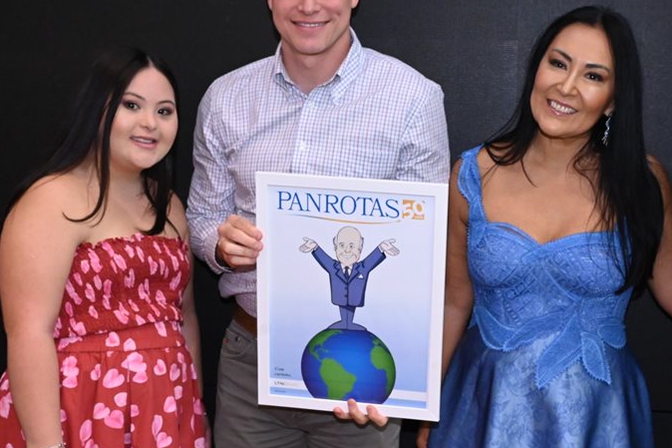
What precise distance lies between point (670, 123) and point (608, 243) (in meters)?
0.73

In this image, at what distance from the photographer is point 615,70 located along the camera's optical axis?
2239 mm

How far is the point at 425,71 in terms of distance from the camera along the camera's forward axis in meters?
2.92

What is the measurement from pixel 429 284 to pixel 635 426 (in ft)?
2.01

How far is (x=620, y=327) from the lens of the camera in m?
2.27

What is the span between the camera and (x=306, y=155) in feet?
8.15

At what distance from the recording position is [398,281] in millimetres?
2166

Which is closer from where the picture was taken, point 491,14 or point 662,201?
point 662,201

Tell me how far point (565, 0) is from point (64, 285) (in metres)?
1.56

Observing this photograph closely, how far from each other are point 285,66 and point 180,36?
23.9 inches

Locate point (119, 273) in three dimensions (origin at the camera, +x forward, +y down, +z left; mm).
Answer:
(2243, 111, 475)

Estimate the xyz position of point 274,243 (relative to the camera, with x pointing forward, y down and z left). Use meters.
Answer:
(2.22, 0.04, 0.13)

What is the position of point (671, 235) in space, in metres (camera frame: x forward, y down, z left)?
(2.34, 0.03, -0.81)

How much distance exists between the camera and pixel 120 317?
2.28 metres

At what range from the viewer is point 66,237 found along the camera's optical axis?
220 centimetres

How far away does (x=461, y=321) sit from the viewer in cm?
245

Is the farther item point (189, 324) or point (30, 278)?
point (189, 324)

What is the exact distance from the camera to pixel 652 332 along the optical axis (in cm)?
286

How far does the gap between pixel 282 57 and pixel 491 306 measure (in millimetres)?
840

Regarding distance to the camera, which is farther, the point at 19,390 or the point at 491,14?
the point at 491,14

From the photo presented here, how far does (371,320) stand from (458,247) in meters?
0.34
